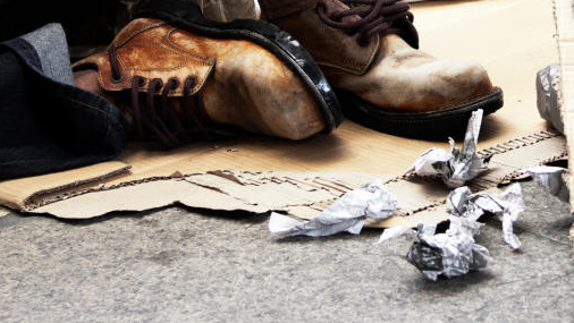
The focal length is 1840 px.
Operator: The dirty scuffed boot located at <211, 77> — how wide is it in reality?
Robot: approximately 11.3 cm
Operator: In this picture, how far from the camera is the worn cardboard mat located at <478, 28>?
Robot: approximately 215.6 cm
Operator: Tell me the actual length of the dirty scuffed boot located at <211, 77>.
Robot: approximately 25.4 cm
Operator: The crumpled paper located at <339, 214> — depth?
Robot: approximately 157.8 cm
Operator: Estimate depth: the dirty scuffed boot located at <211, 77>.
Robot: approximately 175.4 cm
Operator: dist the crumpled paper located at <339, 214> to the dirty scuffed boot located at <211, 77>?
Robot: approximately 25.0 cm
